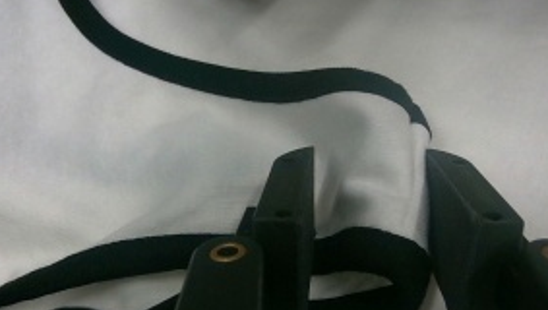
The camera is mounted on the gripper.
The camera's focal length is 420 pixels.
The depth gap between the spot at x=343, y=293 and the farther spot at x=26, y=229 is 27 millimeters.
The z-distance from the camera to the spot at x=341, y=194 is 93 millimeters.
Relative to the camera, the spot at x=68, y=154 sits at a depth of 119 millimeters.
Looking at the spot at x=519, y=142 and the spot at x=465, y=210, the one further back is the spot at x=519, y=142.
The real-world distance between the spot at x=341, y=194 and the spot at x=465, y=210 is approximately 31 millimeters.
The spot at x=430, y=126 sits 101 millimeters from the camera.
